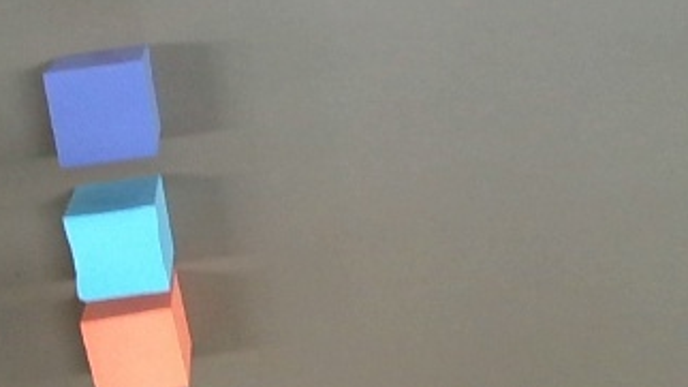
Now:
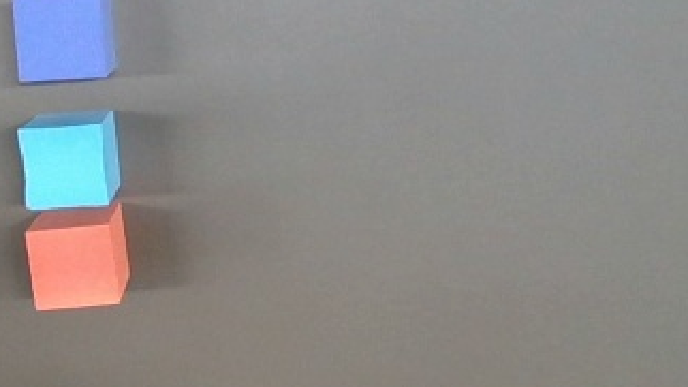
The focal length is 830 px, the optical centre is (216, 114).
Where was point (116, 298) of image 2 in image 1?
[182, 383]
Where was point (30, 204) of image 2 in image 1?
[83, 294]
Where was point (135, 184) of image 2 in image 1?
[191, 249]
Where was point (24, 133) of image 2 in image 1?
[70, 221]
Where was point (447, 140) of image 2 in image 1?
[529, 177]
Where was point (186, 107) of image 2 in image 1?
[241, 165]
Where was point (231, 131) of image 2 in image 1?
[292, 186]
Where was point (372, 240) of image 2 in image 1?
[450, 287]
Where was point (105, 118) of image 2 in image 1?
[156, 191]
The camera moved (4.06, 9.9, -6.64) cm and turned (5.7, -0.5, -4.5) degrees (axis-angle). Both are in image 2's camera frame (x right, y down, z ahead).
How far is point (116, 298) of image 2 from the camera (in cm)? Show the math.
In image 1: (182, 383)
Lens distortion: small
With the camera's turn undone = (182, 383) rotated by (-5.7, 0.5, 4.5) degrees = (163, 474)
Parallax in y = 474 - 298 = 176 px
Pixels from centre = 474 - 114 = 360 px
Depth = (focal length * move down - pixels from centre * move ahead) / parallax = (830 * 9.9 - 360 * (-6.64)) / 176 = (8217 - (-2390.4)) / 176 = 10607.4 / 176 = 60.3 cm
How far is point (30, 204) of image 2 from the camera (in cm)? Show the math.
In image 1: (83, 294)
Lens distortion: small
With the camera's turn undone = (83, 294) rotated by (-5.7, 0.5, 4.5) degrees = (70, 371)
Parallax in y = 371 - 204 = 167 px
Pixels from centre = 371 - 114 = 257 px
Depth = (focal length * move down - pixels from centre * move ahead) / parallax = (830 * 9.9 - 257 * (-6.64)) / 167 = (8217 - (-1706.48)) / 167 = 9923.48 / 167 = 59.4 cm
